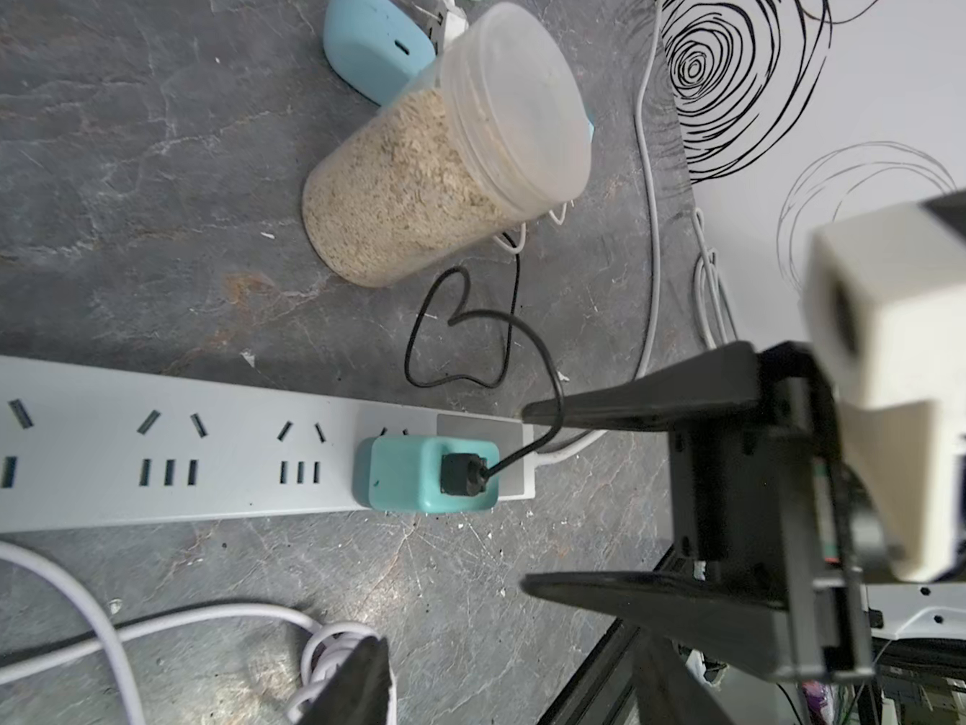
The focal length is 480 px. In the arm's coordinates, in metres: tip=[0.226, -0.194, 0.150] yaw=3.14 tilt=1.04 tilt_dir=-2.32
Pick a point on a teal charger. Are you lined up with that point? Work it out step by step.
Teal charger: pixel (406, 474)
Where the gripper would land if lowered straight down: (227, 569)
Error right in the image: about 0.032 m
Error up in the image: about 0.032 m
Image right, in the arm's axes = (cos(yaw), sin(yaw)) = (cos(3.14), sin(3.14)) = (-1.000, 0.002)
Image up, in the arm's axes = (-sin(yaw), cos(yaw)) = (-0.002, -1.000)
Move = error right * image right + error up * image up = 0.032 * (-1.000, 0.002) + 0.032 * (-0.002, -1.000) = (-0.032, -0.032) m
Target = tip + move = (0.226, -0.194) + (-0.032, -0.032) = (0.194, -0.226) m
Distance to move = sqrt((-0.032)^2 + (-0.032)^2) = 0.045 m
Lined up (within 0.02 m)? 0.045 >= 0.02, so no
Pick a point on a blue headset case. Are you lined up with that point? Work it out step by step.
Blue headset case: pixel (364, 40)
Where the gripper would land if lowered straight down: (227, 569)
Error right in the image: about 0.024 m
Error up in the image: about 0.225 m
Image right, in the arm's axes = (cos(yaw), sin(yaw)) = (cos(3.14), sin(3.14)) = (-1.000, 0.002)
Image up, in the arm's axes = (-sin(yaw), cos(yaw)) = (-0.002, -1.000)
Move = error right * image right + error up * image up = 0.024 * (-1.000, 0.002) + 0.225 * (-0.002, -1.000) = (-0.024, -0.225) m
Target = tip + move = (0.226, -0.194) + (-0.024, -0.225) = (0.202, -0.419) m
Distance to move = sqrt((-0.024)^2 + (-0.225)^2) = 0.226 m
Lined up (within 0.02 m)? 0.226 >= 0.02, so no
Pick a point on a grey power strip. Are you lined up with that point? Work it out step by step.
Grey power strip: pixel (122, 460)
Where the gripper would land if lowered straight down: (227, 569)
Error right in the image: about -0.044 m
Error up in the image: about 0.036 m
Image right, in the arm's axes = (cos(yaw), sin(yaw)) = (cos(3.14), sin(3.14)) = (-1.000, 0.002)
Image up, in the arm's axes = (-sin(yaw), cos(yaw)) = (-0.002, -1.000)
Move = error right * image right + error up * image up = -0.044 * (-1.000, 0.002) + 0.036 * (-0.002, -1.000) = (0.044, -0.036) m
Target = tip + move = (0.226, -0.194) + (0.044, -0.036) = (0.270, -0.230) m
Distance to move = sqrt(0.044^2 + (-0.036)^2) = 0.057 m
Lined up (within 0.02 m)? 0.057 >= 0.02, so no
